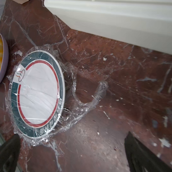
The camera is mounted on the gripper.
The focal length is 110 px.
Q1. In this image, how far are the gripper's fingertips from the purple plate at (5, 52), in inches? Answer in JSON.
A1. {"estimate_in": 13.3}

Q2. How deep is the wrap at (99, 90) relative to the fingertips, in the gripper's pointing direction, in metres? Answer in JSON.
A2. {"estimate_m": 0.089}

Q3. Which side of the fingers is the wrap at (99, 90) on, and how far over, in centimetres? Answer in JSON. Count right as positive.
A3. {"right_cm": 4.5}

